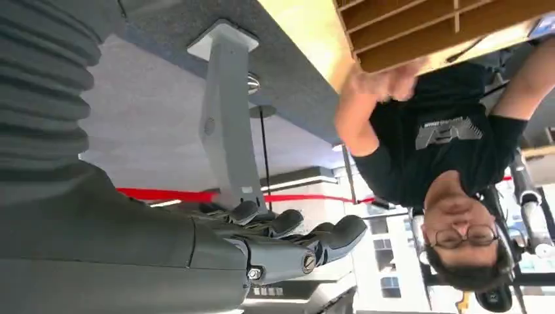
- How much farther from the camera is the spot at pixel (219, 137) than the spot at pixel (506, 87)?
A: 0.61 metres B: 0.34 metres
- A
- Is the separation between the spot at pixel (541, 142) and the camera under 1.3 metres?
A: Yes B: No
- B
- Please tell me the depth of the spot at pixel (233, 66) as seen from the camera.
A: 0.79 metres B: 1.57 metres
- B
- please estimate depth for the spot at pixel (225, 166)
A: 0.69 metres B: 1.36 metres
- B
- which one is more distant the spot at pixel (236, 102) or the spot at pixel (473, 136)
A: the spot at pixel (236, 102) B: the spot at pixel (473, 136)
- A
